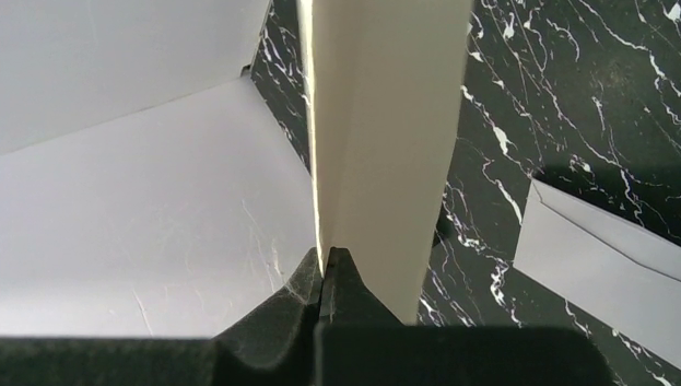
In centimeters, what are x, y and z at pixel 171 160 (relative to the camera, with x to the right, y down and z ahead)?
(-27.8, -5.4, 78.7)

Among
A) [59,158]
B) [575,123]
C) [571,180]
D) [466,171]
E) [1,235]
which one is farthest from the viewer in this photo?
[59,158]

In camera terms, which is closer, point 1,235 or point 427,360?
point 427,360

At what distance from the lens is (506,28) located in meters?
0.400

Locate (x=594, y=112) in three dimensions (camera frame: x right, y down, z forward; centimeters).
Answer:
(19.8, -6.3, 36.5)

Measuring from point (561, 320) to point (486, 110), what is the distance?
0.230 m

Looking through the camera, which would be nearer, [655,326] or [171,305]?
[655,326]

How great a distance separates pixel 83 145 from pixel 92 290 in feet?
0.754

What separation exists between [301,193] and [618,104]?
568 millimetres

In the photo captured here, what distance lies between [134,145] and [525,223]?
0.612m

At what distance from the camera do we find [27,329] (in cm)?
64.2

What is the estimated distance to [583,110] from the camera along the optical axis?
14.68 inches

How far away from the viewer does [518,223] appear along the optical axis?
1.554 feet

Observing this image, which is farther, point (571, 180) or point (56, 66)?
point (56, 66)

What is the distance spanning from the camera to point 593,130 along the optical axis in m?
0.373

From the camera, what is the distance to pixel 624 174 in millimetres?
364

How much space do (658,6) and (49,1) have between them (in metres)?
0.583

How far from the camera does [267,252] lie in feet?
2.557

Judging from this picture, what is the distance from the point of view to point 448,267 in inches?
23.50

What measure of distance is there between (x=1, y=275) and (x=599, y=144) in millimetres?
735

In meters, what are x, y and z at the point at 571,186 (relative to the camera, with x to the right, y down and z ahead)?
(0.202, -0.006, 0.408)

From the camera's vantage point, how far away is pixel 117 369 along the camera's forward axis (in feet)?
0.106

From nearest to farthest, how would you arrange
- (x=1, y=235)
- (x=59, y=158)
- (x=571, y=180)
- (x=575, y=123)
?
(x=575, y=123) < (x=571, y=180) < (x=1, y=235) < (x=59, y=158)
